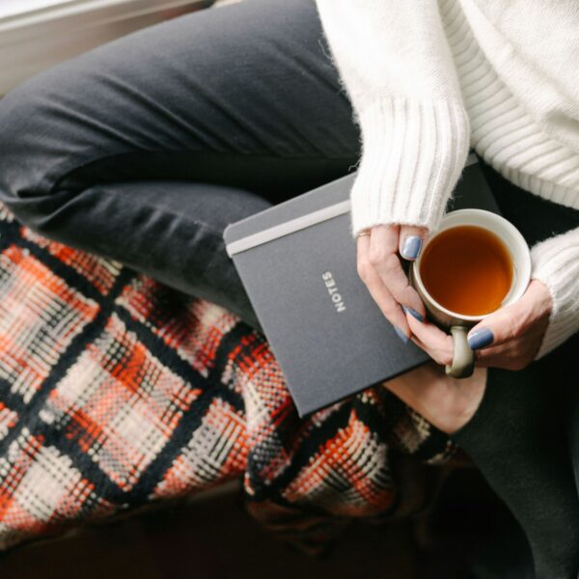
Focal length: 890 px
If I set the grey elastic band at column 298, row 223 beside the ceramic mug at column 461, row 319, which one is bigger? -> Comparing the grey elastic band at column 298, row 223 and the ceramic mug at column 461, row 319, the one that measures more along its longest axis is the grey elastic band.
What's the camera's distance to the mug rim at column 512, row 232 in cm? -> The z-distance from the camera to the mug rim at column 512, row 232 is 61.1 cm.
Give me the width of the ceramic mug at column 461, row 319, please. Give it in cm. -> The ceramic mug at column 461, row 319 is roughly 7.7 cm across.
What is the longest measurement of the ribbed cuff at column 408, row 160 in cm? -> The estimate for the length of the ribbed cuff at column 408, row 160 is 11.3 cm.
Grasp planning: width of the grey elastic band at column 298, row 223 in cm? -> Edge to edge, the grey elastic band at column 298, row 223 spans 0.9 cm.
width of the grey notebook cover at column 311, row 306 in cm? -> The real-world width of the grey notebook cover at column 311, row 306 is close to 17.4 cm.
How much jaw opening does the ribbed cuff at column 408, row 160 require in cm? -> The width across the ribbed cuff at column 408, row 160 works out to 7.4 cm.
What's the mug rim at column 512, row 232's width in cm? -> The true width of the mug rim at column 512, row 232 is 8.0 cm.
